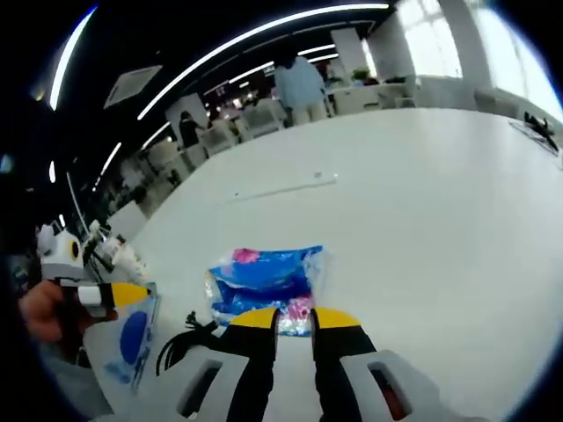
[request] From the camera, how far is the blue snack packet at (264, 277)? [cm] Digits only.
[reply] 19.4
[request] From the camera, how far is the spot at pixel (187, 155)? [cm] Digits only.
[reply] 286.1
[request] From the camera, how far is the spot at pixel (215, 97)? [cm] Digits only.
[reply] 262.5
